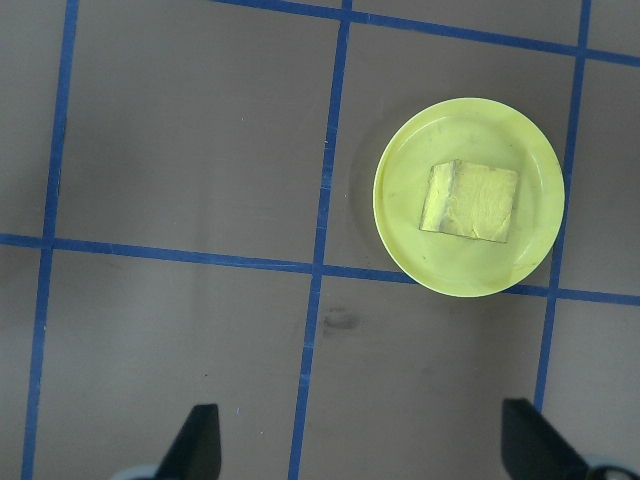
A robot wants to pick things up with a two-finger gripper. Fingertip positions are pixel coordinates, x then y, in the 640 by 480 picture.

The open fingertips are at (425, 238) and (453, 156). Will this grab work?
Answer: Yes

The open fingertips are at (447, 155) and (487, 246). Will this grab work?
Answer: Yes

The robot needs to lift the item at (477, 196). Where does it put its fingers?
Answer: [[460, 244], [467, 160]]

